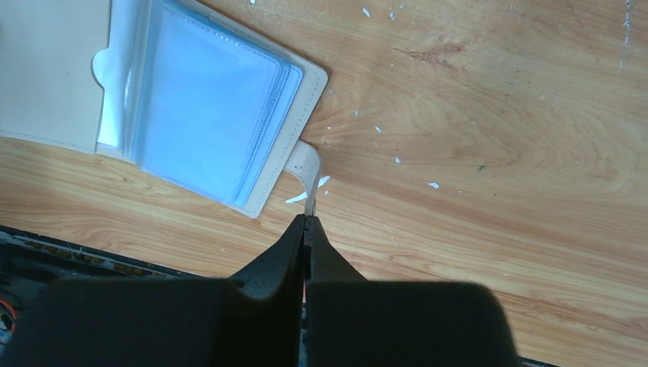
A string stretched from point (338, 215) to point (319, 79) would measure 8.5 cm.
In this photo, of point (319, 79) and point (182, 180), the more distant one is point (182, 180).
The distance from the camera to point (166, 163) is 19.0 cm.
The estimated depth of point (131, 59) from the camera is 16.1 cm.
